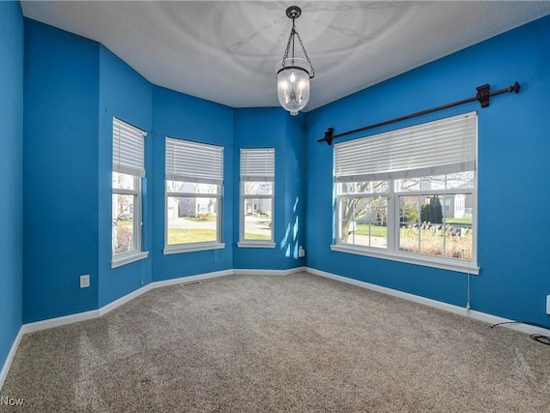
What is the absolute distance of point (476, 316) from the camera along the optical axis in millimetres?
2895

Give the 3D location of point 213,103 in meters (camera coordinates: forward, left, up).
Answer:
(4.53, 0.97, 1.60)

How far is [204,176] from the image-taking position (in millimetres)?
4490

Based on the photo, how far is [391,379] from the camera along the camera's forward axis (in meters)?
1.90

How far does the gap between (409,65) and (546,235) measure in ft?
7.34

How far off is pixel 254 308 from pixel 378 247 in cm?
187

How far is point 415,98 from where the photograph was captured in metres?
3.43

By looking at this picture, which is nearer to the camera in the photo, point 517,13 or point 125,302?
point 517,13

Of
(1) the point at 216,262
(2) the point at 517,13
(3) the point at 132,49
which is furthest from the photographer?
(1) the point at 216,262

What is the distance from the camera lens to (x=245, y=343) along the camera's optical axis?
7.86 feet

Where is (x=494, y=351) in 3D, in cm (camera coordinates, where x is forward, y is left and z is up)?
(224, -172, -114)

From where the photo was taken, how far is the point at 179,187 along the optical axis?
169 inches

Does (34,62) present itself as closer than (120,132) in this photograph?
Yes

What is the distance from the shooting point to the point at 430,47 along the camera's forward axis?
9.80 feet

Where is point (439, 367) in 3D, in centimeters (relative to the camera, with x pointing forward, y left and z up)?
(203, -117, -114)

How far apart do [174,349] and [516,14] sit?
158 inches

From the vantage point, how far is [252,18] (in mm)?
2556

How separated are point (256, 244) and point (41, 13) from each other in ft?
11.8

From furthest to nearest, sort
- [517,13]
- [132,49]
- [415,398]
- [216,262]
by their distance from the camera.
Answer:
1. [216,262]
2. [132,49]
3. [517,13]
4. [415,398]

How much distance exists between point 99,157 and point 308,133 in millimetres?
3157

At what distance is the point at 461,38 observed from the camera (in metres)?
2.81

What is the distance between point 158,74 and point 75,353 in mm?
3136

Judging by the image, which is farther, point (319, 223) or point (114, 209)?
point (319, 223)
